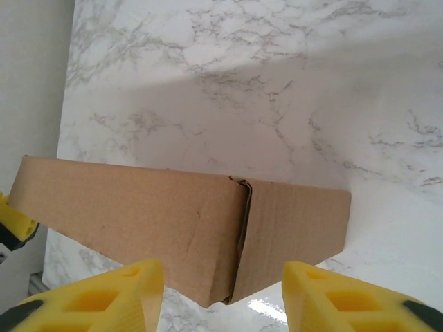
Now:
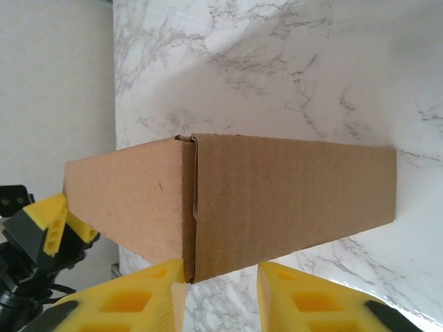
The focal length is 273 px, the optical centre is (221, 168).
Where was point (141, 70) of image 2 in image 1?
[104, 67]
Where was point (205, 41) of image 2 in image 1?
[184, 51]
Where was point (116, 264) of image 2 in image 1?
[37, 273]
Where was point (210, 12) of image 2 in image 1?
[193, 26]
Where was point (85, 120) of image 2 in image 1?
[24, 108]
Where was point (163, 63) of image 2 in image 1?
[132, 64]
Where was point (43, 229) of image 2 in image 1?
out of view
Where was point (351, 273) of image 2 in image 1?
hidden
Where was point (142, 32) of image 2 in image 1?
[111, 30]
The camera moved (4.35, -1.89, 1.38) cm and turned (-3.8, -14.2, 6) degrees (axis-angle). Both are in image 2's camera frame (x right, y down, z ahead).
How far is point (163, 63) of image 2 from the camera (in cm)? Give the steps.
In image 1: (132, 64)
Lens distortion: small
Corrected for the turn = (132, 64) rotated by (3.8, 14.2, -6) degrees = (190, 55)
Parallax in x = 190 − 163 = 27 px
Pixels from centre = 190 − 221 = -31 px
Depth = (focal length × move right − pixels from centre × move ahead) / parallax = (273 × 4.35 − (-31) × 1.38) / 27 = (1187.55 − (-42.78)) / 27 = 1230.33 / 27 = 45.6 cm
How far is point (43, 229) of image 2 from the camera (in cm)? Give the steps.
In image 1: out of view, so can't triangulate
Estimated depth ≈ 27.2 cm
